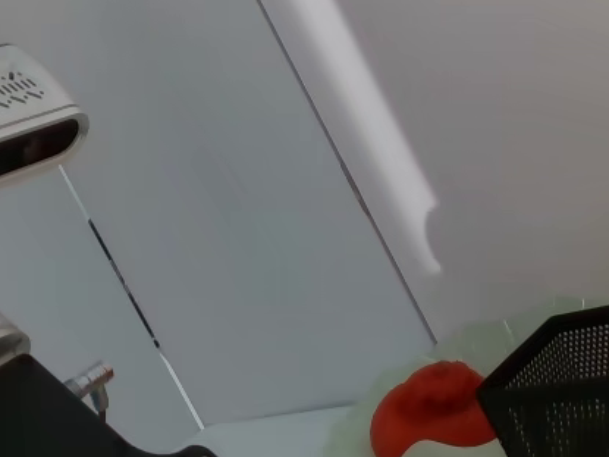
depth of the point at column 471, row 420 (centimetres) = 56
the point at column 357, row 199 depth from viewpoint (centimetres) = 74
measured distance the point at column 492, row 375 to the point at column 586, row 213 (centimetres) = 25
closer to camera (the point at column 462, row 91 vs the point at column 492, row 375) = point at column 492, row 375
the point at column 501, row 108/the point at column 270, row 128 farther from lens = point at column 270, row 128
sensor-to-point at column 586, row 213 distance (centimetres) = 61
